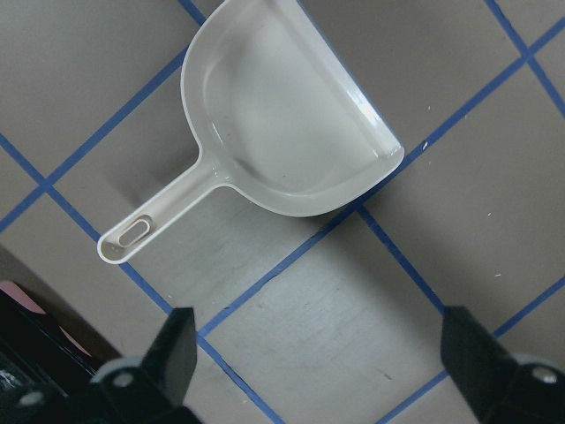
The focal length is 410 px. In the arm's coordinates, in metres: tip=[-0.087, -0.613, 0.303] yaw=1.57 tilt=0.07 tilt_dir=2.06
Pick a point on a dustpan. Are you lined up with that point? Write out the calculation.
Dustpan: at (289, 134)
Where the gripper would land: (291, 201)
Error right in the image ≈ 0.000 m
Error up in the image ≈ 0.069 m
Image right, in the arm's axes = (cos(yaw), sin(yaw)) = (cos(1.57), sin(1.57)) = (0.001, 1.000)
Image up, in the arm's axes = (-sin(yaw), cos(yaw)) = (-1.000, 0.001)
Move = error right * image right + error up * image up = 0.000 * (0.001, 1.000) + 0.069 * (-1.000, 0.001) = (-0.069, 0.000) m
New position = tip + move = (-0.087, -0.613) + (-0.069, 0.000) = (-0.156, -0.613) m
Distance to move = sqrt((-0.069)^2 + 0.000^2) = 0.069 m
Lined up (within 0.02 m)? 0.069 >= 0.02, so no
